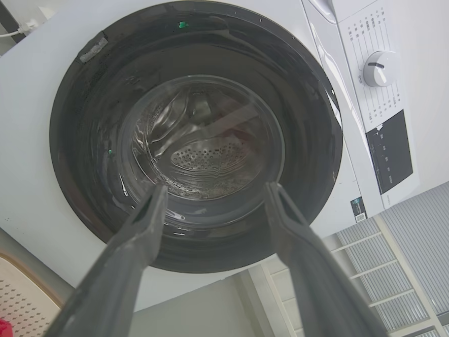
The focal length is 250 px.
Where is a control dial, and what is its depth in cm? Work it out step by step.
Location: (382, 62)
Edges: (363, 68), (400, 68)
Span in pixels = 400 - 363 = 37 px
Real span ~ 6.2 cm
Depth = focal length * real span / span in pixels = 250 * 6.2 / 37 = 41.9 cm
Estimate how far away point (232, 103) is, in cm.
44.3
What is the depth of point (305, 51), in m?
0.35
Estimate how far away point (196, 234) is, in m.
0.53
